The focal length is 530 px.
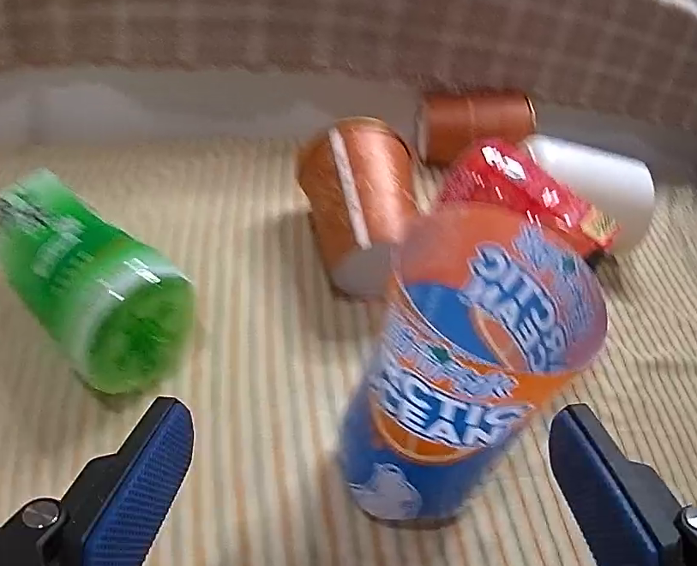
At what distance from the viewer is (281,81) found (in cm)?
37.0

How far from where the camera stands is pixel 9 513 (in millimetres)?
175

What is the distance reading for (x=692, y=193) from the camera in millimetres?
471

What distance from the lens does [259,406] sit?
0.241 metres

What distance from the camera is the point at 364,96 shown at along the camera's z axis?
39.3 centimetres

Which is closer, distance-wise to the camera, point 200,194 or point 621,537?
point 621,537

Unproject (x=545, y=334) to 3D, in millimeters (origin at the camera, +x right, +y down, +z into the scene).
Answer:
(65, 17, 166)

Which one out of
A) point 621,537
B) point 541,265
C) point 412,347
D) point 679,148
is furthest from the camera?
point 679,148

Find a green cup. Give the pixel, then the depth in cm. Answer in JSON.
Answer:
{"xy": [97, 284], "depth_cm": 19.5}

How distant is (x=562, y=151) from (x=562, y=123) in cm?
13.2

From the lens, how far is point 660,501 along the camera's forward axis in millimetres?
75

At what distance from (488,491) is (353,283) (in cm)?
13.0

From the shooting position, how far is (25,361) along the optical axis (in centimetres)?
22.8

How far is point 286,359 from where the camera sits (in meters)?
0.262

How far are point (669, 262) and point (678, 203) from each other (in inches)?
4.41

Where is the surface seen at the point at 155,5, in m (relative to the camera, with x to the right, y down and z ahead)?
(-0.133, -0.187, 0.307)

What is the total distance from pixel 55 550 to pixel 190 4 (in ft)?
1.122

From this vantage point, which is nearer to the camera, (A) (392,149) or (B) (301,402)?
(B) (301,402)
